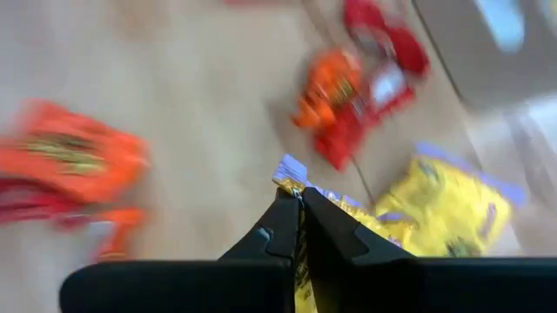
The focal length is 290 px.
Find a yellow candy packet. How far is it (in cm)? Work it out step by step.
Location: (444, 211)
Endpoints: (404, 178), (494, 240)
Size in the image = sqrt((494 - 404)^2 + (240 - 178)^2) = 109 px
Physical size ≈ 7.3 cm
Distance = focal length * physical size / size in the image = 290 * 7.3 / 109 = 19.4 cm
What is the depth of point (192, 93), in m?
0.205
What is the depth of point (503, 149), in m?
0.208
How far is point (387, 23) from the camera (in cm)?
19.9
